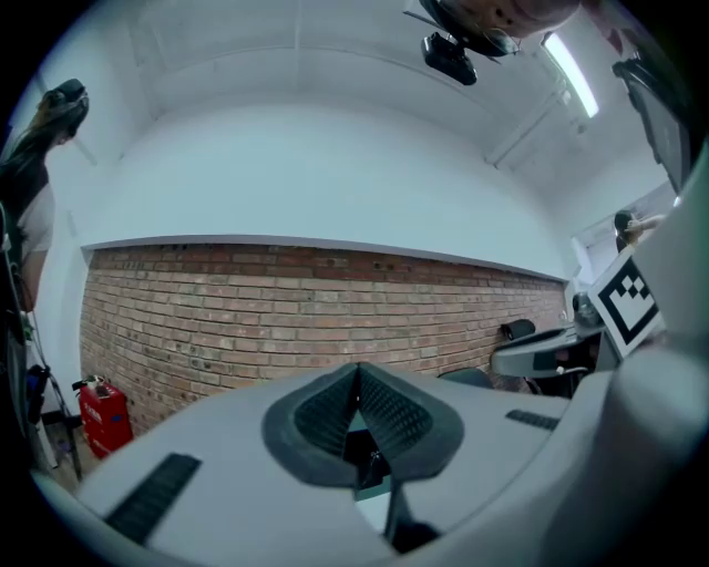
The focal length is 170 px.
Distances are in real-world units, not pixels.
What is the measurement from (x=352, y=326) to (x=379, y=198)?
666mm

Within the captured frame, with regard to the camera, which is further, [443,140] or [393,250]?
[443,140]

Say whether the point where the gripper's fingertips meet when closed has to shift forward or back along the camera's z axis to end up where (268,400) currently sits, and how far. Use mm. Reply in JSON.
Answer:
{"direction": "back", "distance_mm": 52}

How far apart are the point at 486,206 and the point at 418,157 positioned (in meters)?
0.692

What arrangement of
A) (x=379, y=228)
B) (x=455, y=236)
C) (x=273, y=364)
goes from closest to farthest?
1. (x=273, y=364)
2. (x=379, y=228)
3. (x=455, y=236)

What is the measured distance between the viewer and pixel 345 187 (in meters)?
0.795

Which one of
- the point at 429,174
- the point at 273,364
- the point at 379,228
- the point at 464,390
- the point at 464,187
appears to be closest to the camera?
the point at 464,390

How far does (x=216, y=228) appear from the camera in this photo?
0.595 metres

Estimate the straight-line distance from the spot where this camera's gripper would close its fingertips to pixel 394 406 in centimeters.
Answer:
4.2

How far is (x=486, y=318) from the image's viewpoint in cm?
97.0

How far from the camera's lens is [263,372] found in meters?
0.622

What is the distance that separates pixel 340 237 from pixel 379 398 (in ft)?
2.249

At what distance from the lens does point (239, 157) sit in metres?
0.711

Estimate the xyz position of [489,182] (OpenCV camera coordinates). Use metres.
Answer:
(1.341, -1.006, 1.259)

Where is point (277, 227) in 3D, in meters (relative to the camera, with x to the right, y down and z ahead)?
(-0.333, -0.235, 0.660)

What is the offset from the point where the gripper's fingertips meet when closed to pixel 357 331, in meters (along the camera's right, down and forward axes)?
(0.001, 0.179, 0.653)

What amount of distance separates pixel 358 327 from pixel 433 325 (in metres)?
0.430

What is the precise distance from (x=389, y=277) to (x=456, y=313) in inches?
19.32

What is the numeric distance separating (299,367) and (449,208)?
1.236 m

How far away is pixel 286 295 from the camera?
28.92 inches

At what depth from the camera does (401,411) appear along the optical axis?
2.61 inches

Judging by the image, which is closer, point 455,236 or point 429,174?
point 455,236

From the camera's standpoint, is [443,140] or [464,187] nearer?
[464,187]

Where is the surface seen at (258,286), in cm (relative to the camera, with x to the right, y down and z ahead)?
(-45.0, 1.9, 71.6)

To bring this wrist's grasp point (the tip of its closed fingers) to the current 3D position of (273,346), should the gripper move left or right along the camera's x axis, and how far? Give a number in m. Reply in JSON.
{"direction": "left", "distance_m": 0.368}

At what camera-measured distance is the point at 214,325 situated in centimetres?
62.1

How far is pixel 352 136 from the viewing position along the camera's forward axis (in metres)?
0.940
